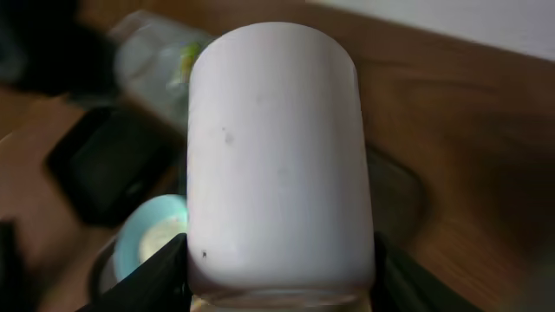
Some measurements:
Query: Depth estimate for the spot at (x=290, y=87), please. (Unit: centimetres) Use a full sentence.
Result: The camera is separated from the spot at (x=290, y=87) by 8.6 cm.
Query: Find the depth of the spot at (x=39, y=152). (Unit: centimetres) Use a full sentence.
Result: The spot at (x=39, y=152) sits 67.2 cm from the camera.
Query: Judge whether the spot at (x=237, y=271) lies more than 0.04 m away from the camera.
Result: Yes
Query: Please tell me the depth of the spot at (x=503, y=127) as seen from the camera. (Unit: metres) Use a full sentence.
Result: From the lens, the spot at (x=503, y=127) is about 0.313 m away.
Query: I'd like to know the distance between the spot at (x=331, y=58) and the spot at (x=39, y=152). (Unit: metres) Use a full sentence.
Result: A straight line from the spot at (x=331, y=58) to the spot at (x=39, y=152) would be 0.824 m long.
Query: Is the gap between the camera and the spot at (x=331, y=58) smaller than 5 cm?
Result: No
